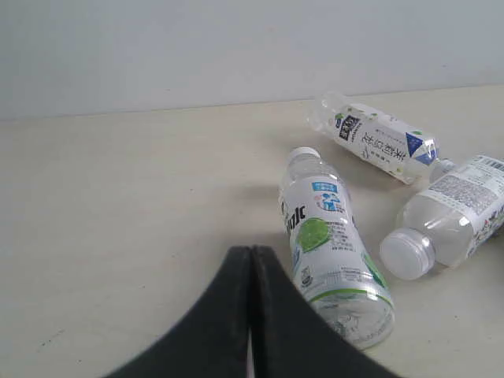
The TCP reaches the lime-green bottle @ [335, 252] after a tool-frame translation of 0.060 m to the right, 0.083 m down and 0.143 m forward.
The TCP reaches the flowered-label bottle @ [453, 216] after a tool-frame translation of 0.169 m to the right, 0.080 m down and 0.194 m forward.
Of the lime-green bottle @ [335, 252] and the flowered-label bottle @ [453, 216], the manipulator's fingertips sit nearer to the lime-green bottle.
